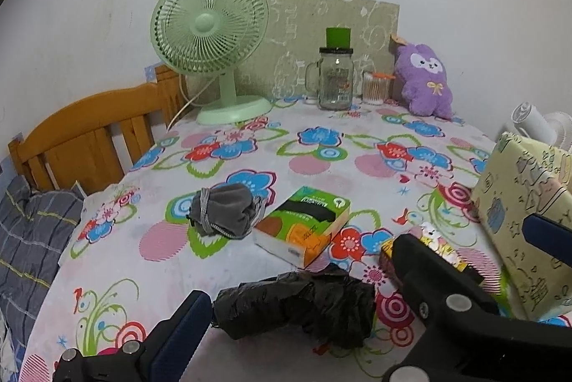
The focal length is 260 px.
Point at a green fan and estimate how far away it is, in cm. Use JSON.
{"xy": [211, 40], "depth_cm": 32.8}
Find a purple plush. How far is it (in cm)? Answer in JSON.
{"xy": [426, 79], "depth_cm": 49.5}
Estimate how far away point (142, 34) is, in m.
0.424
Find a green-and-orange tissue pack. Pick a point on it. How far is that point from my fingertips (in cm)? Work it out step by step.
Where the fingertips would meet: pixel (316, 287), depth: about 13.1 cm
Green-and-orange tissue pack: pixel (303, 224), depth: about 19.8 cm
Ahead = object depth - fingertip depth = 19.8 - 13.1 = 6.7 cm
Right of the fingertips: about -1.0 cm
Down from the fingertips: about -3.1 cm
Total distance = sqrt(ahead^2 + right^2 + down^2) = sqrt(6.7^2 + (-1.0)^2 + (-3.1)^2) = 7.4 cm
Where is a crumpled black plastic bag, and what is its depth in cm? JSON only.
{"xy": [301, 309], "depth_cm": 13.7}
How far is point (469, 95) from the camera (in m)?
0.633
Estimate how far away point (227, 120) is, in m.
0.465
